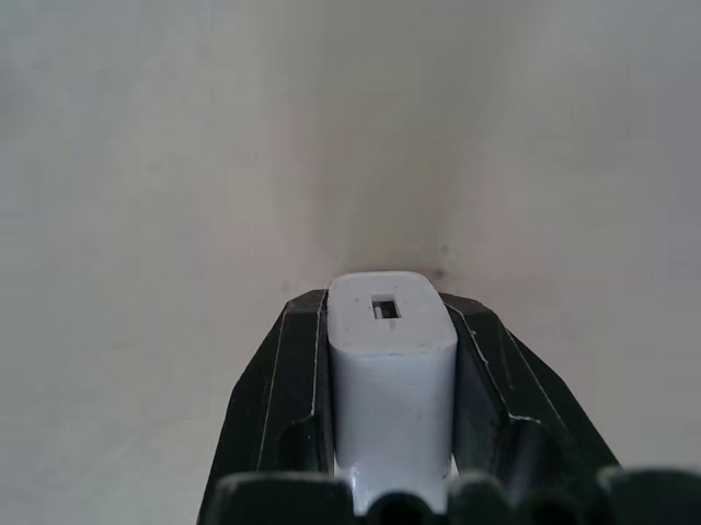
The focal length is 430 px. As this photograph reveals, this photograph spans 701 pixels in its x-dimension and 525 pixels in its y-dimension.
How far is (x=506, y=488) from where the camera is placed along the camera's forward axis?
6.4 cm

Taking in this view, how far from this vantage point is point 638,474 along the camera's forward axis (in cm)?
5.0

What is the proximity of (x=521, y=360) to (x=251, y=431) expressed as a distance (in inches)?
1.68

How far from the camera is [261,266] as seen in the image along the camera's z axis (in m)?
0.10

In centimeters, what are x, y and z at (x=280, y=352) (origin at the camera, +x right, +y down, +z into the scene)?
(-1.0, 1.5, 7.1)

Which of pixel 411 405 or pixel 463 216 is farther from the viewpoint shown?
pixel 463 216

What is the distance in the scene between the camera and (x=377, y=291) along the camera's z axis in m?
0.09

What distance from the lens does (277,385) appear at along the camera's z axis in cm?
6.4

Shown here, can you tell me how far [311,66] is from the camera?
0.284 feet

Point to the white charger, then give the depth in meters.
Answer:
(391,361), 0.070 meters

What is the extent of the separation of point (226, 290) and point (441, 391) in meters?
0.06

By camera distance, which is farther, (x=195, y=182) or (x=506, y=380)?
(x=195, y=182)

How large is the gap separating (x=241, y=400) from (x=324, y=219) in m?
0.05

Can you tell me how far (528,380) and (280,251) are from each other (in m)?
0.06

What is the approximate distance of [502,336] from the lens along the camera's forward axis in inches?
2.90

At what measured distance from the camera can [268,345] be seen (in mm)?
73

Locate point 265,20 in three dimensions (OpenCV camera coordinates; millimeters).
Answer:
(-16, -47, 84)
